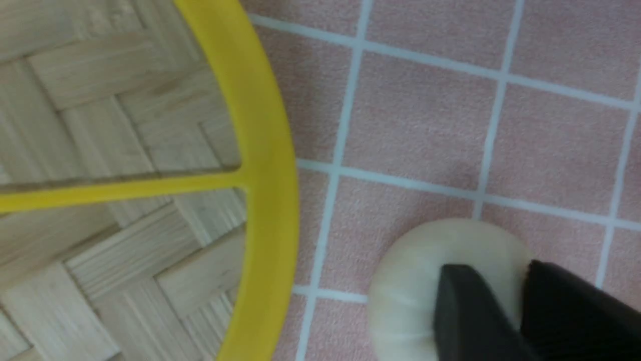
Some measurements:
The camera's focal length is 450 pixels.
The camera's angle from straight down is 6°.
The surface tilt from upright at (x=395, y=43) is 90°.
